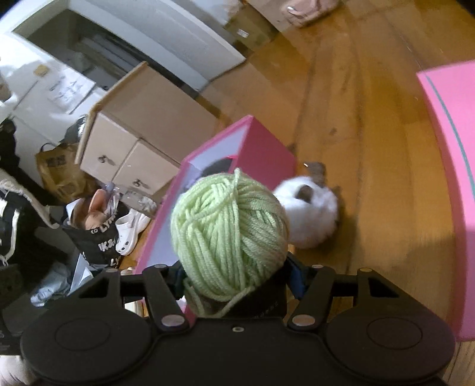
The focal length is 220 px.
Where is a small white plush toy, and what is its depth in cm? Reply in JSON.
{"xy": [310, 205], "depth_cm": 20.7}
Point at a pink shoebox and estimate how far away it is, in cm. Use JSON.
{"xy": [259, 154], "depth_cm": 28.7}
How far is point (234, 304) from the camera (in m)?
0.100
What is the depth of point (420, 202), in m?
0.169
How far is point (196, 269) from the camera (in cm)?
10.1
